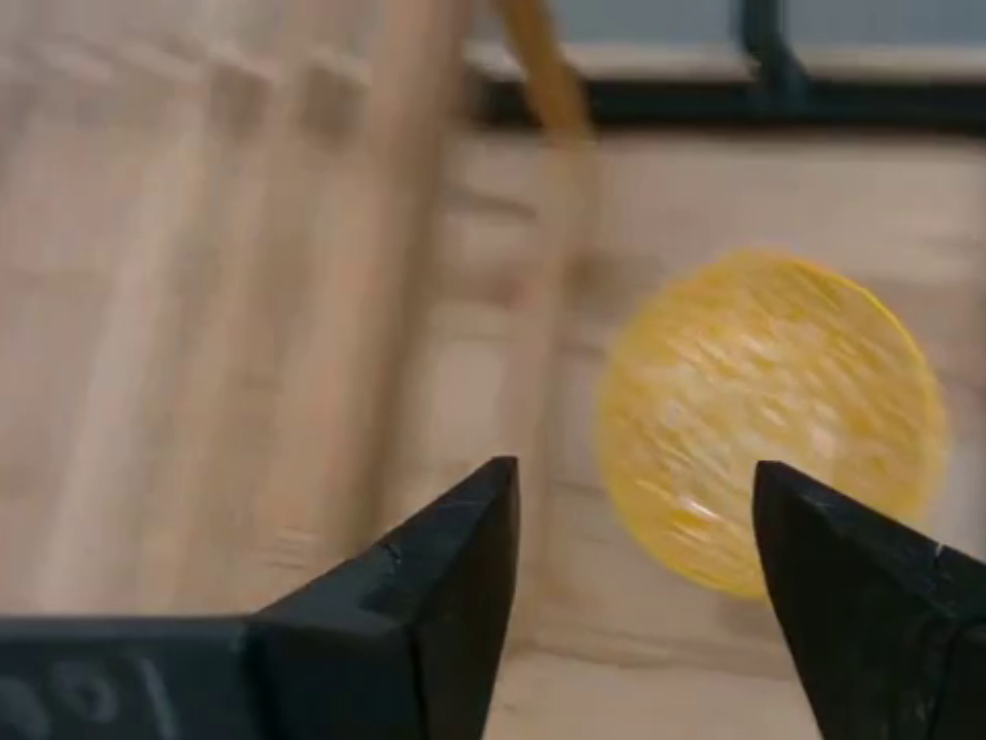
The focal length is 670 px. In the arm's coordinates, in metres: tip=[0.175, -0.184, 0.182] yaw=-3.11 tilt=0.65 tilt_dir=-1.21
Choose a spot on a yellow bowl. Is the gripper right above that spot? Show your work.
Yellow bowl: at (767, 368)
Where the gripper would land: (709, 525)
Offset right in the image ~ 0.028 m
Offset up in the image ~ 0.065 m
Image right, in the arm's axes = (cos(yaw), sin(yaw)) = (cos(-3.11), sin(-3.11)) = (-1.000, -0.032)
Image up, in the arm's axes = (-sin(yaw), cos(yaw)) = (0.032, -1.000)
Move = offset right * image right + offset up * image up = 0.028 * (-1.000, -0.032) + 0.065 * (0.032, -1.000) = (-0.026, -0.066) m
Goal = tip + move = (0.175, -0.184) + (-0.026, -0.066) = (0.149, -0.250) m
Distance to move = sqrt((-0.026)**2 + (-0.066)**2) = 0.071 m
Lined up (within 0.02 m)? 0.071 >= 0.02, so no
